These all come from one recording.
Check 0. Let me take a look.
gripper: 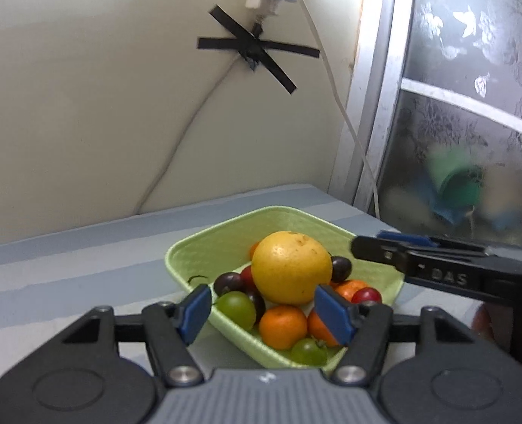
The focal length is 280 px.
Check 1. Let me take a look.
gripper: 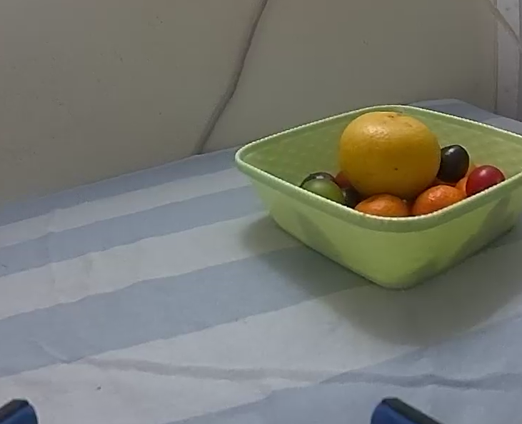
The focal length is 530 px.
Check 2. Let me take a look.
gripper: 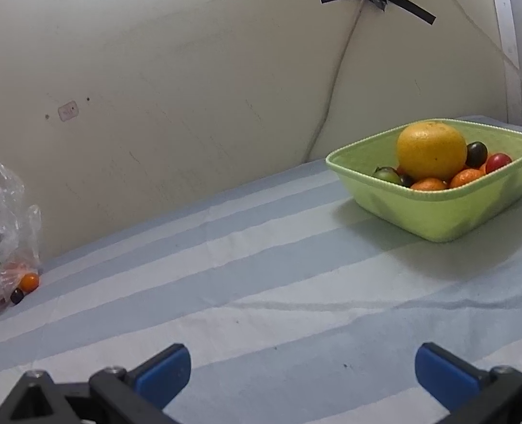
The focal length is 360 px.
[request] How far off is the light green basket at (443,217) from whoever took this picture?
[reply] 9.4 in.
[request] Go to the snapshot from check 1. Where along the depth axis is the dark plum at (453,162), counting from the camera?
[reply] Looks like 13.2 in.
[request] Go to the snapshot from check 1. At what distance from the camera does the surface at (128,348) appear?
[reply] About 10.8 in.
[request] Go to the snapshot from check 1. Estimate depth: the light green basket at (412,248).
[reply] It's 10.6 in away.
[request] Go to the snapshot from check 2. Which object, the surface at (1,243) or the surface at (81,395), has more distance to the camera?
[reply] The surface at (1,243) is deeper.
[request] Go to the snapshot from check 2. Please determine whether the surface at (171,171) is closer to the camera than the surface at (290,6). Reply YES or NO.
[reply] NO
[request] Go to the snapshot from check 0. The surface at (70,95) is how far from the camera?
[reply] Depth: 11.0 in.
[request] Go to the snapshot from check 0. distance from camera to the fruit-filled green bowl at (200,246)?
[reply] The fruit-filled green bowl at (200,246) sits about 10.2 in away.
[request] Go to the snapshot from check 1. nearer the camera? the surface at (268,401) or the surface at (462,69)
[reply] The surface at (268,401) is the nearer one.
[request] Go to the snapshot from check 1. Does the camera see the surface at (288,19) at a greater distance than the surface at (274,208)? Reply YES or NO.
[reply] YES
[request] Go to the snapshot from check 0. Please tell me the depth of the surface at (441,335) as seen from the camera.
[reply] I'd say 2.9 in.
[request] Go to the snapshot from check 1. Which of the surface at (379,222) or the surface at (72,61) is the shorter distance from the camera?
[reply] The surface at (379,222), it seems.
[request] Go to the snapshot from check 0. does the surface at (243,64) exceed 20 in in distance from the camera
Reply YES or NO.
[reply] NO
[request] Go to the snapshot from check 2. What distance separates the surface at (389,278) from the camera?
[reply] I'd estimate 9.6 in.
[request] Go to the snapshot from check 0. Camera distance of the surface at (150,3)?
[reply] Roughly 10.9 in.
